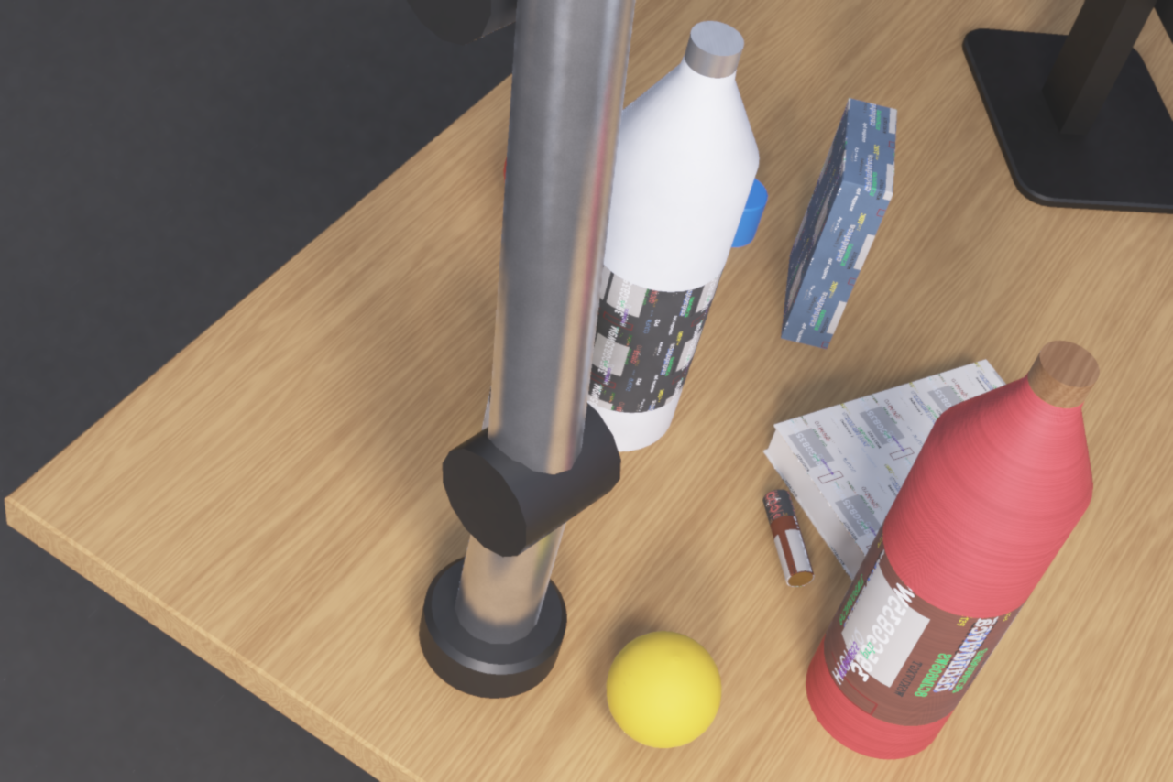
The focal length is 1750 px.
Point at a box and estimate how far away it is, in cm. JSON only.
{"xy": [839, 222], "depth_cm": 117.0}
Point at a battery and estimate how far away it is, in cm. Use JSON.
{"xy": [788, 538], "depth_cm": 111.9}
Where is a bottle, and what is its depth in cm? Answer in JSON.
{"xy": [669, 233], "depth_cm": 101.2}
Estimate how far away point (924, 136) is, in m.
1.442
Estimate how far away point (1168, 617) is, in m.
1.156
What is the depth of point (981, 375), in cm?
123.1
